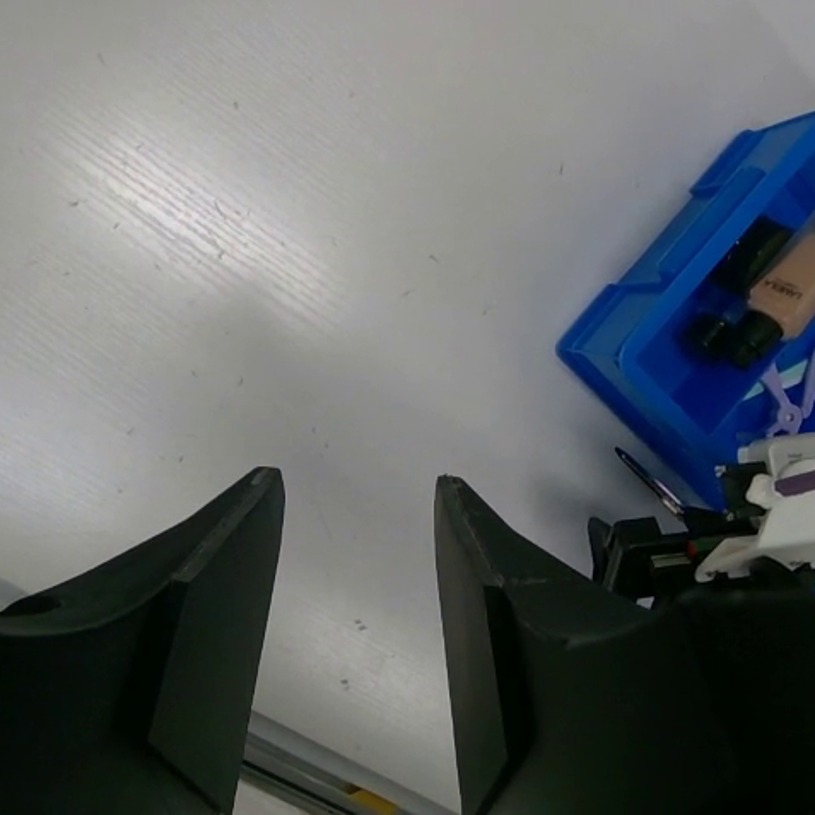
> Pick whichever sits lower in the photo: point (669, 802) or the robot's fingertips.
point (669, 802)
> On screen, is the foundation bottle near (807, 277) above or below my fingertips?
above
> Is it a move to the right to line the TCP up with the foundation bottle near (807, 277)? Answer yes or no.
yes
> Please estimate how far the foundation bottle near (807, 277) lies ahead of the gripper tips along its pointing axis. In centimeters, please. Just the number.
21.1
